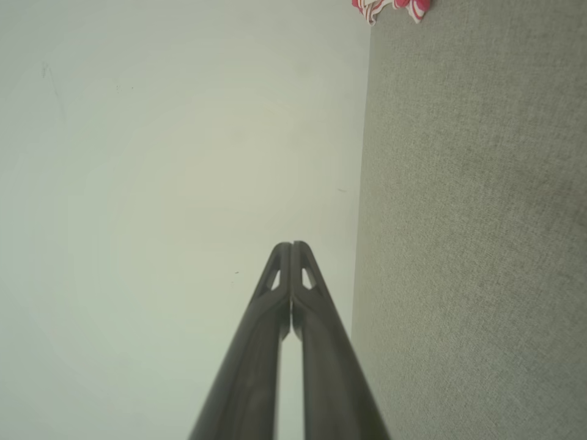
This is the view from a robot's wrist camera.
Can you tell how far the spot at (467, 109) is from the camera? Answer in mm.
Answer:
204 mm
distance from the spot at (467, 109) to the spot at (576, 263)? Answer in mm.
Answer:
121 mm
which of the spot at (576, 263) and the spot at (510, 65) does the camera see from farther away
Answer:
The spot at (510, 65)
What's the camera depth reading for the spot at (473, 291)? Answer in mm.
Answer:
196 mm
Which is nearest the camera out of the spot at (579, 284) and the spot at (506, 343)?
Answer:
The spot at (579, 284)
